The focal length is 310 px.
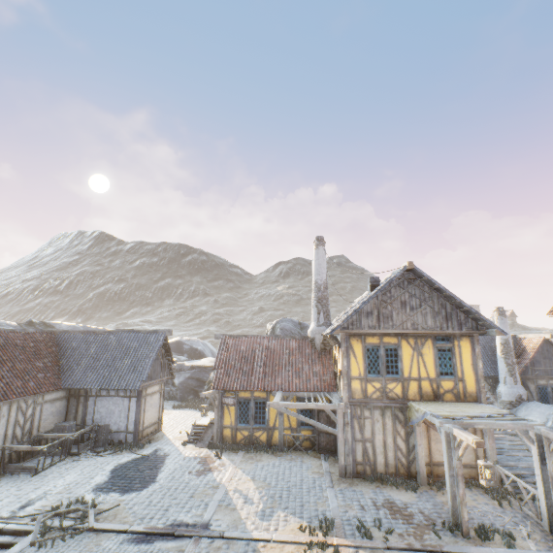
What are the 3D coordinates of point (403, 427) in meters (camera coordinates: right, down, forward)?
(5.33, 6.41, 13.20)

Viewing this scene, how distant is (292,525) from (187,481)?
4.96 meters

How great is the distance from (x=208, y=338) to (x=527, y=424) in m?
59.9

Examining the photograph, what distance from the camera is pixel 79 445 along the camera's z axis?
14988mm

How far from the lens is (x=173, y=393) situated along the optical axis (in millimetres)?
28833

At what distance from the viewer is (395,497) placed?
37.6 feet

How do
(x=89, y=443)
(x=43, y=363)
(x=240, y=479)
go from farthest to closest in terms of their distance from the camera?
(x=43, y=363), (x=89, y=443), (x=240, y=479)

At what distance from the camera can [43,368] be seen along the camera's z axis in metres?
16.5

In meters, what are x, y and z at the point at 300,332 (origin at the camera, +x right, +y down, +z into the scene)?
(2.03, 4.90, 26.79)

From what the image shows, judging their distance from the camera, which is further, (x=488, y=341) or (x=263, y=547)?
(x=488, y=341)

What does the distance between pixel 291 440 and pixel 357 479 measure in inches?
167

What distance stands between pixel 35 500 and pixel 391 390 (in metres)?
14.0

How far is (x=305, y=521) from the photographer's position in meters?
9.87

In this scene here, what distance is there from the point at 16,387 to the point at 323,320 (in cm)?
1570

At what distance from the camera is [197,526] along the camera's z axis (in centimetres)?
953

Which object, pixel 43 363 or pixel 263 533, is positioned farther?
pixel 43 363

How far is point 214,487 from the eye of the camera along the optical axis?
12.0 metres

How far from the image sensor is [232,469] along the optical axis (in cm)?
1369

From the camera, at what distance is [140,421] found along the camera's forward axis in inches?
659

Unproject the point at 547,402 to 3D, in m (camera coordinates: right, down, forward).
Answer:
(19.26, 9.01, 22.39)

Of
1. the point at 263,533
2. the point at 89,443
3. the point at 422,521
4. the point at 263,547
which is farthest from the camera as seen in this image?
the point at 89,443

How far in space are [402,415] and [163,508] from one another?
9.75 metres

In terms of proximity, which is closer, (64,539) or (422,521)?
(64,539)
